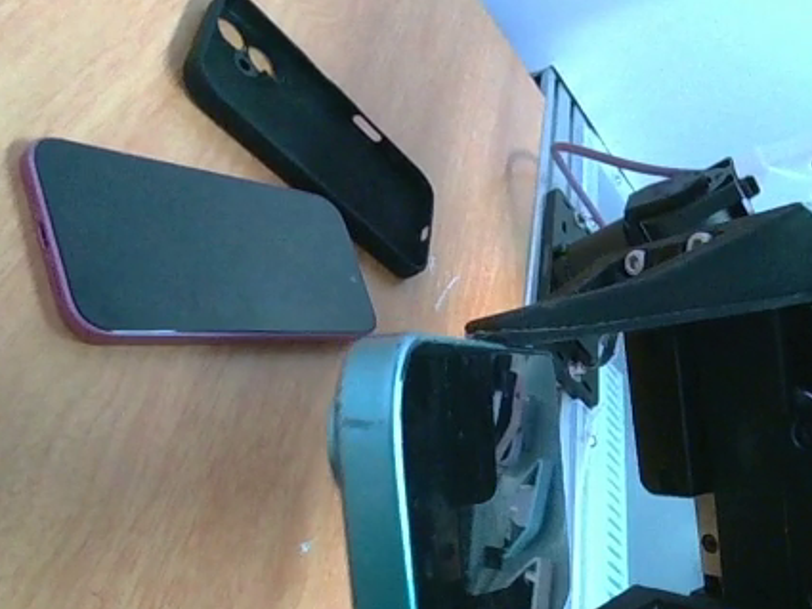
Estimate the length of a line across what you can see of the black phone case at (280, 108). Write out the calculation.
Physical span ≈ 15.6 cm
Opposite edges: (199, 27), (426, 254)
Span in pixels = √((426 - 199)² + (254 - 27)²) = 321 px
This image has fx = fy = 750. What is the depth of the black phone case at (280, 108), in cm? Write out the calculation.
Depth = focal length × physical span / span in pixels = 750 × 15.6 / 321 = 36.4 cm
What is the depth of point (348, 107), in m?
0.40
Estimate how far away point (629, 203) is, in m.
0.52
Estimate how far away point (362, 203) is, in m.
0.39
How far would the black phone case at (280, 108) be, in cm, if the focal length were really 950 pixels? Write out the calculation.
Depth = focal length × physical span / span in pixels = 950 × 15.6 / 321 = 46.2 cm
